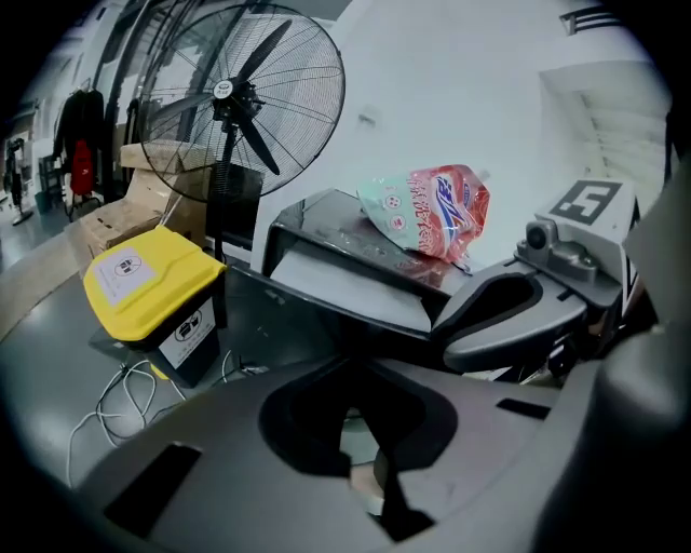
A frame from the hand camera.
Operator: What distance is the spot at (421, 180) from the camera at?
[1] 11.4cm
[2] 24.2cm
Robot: [2] 24.2cm
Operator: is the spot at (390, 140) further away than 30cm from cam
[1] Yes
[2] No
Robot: [1] Yes
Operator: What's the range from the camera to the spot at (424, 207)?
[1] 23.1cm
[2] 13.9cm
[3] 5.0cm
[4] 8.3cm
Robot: [1] 23.1cm
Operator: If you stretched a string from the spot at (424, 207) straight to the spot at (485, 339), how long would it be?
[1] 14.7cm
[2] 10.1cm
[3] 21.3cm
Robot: [3] 21.3cm
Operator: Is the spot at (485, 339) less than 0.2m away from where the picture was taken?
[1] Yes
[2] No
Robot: [1] Yes
